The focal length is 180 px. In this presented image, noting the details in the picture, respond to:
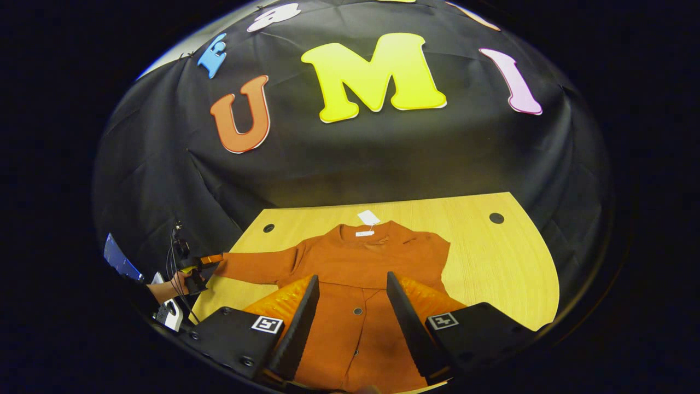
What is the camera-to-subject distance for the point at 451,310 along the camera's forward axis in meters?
0.075

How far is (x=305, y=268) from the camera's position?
0.446m

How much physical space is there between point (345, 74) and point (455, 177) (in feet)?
1.681

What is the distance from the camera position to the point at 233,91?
1.323ft

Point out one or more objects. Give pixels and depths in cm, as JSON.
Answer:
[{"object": "garment", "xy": [360, 262], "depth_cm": 41.8}, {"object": "table", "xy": [492, 258], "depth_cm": 32.6}, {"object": "white tag", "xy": [368, 218], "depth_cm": 59.8}]

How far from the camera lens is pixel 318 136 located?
20.21 inches

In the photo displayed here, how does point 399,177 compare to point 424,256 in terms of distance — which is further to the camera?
point 399,177

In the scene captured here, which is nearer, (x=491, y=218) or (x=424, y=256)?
(x=424, y=256)

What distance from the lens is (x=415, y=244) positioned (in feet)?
1.393

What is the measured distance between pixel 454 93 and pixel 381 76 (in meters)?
0.219

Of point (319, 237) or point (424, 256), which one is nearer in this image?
point (424, 256)

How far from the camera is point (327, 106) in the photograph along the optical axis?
0.449 m

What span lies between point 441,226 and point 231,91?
90.2 cm

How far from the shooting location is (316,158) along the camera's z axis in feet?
1.852

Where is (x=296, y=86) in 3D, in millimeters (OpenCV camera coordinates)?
(-172, -408, 419)

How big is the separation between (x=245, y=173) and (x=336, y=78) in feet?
1.771

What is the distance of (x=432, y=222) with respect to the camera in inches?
19.95

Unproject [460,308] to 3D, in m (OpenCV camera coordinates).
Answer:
(0.069, 0.076, 0.074)
